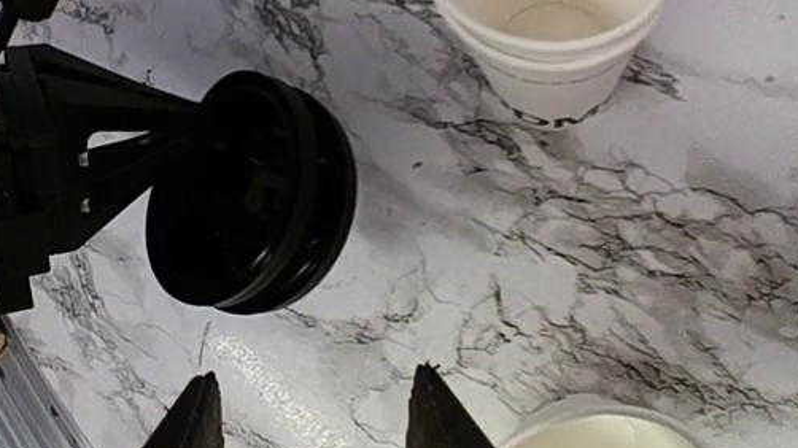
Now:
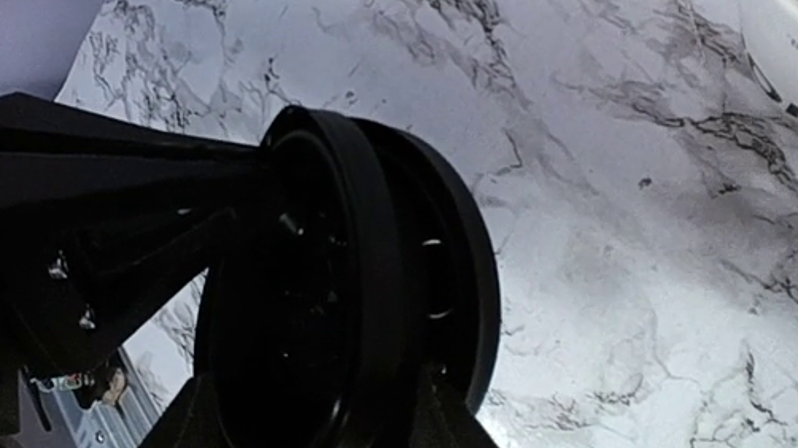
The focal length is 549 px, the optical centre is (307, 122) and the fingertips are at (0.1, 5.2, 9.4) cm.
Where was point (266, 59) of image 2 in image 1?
[145, 70]
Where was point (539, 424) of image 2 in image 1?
[343, 341]
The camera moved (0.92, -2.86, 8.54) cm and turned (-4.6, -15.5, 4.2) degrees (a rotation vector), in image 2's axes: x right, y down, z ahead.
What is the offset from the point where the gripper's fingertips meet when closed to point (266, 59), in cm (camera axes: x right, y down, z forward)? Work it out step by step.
Match in image 1: (145, 70)
Lens distortion: too large to triangulate
Depth: about 31.5 cm
Right of the camera = (x - centre x) * depth / focal length = (266 - 307) * 31.5 / 549 = -2.4 cm
Down from the camera = (y - centre y) * depth / focal length = (59 - 122) * 31.5 / 549 = -3.6 cm
From the fingertips = (right, down, depth) - fingertips = (-2.4, -3.6, 31.5) - (0.1, 5.2, 9.4) = (-2.5, -8.8, 22.1) cm
Is that point where the fingertips would close? no
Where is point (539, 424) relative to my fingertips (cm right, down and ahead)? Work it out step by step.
Match in image 1: (343, 341)
Lens distortion: too large to triangulate
Depth: about 17.4 cm
Right of the camera: about 8.8 cm
Down from the camera: about 11.5 cm
From the fingertips = (right, down, depth) - fingertips = (8.8, 11.5, 17.4) - (0.1, 5.2, 9.4) = (8.7, 6.3, 8.0) cm
Is that point where the fingertips would close? no
